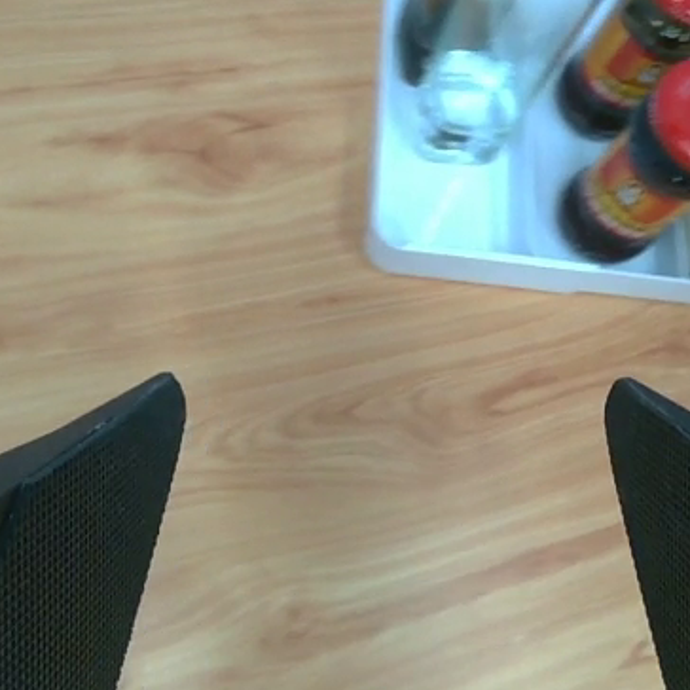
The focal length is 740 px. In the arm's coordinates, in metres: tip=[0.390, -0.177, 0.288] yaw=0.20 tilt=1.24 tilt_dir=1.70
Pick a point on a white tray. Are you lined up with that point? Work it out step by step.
White tray: pixel (472, 224)
Going straight down, the gripper lands at: (300, 517)
Offset right in the image ≈ 0.100 m
Offset up in the image ≈ 0.182 m
Image right, in the arm's axes = (cos(yaw), sin(yaw)) = (cos(0.20), sin(0.20)) = (0.980, 0.199)
Image up, in the arm's axes = (-sin(yaw), cos(yaw)) = (-0.199, 0.980)
Move = offset right × image right + offset up × image up = 0.100 × (0.980, 0.199) + 0.182 × (-0.199, 0.980) = (0.062, 0.198) m
Goal = tip + move = (0.390, -0.177) + (0.062, 0.198) = (0.452, 0.021) m
Distance to move = √(0.062² + 0.198²) = 0.207 m
Lined up (within 0.02 m)? 0.207 ≥ 0.02, so no
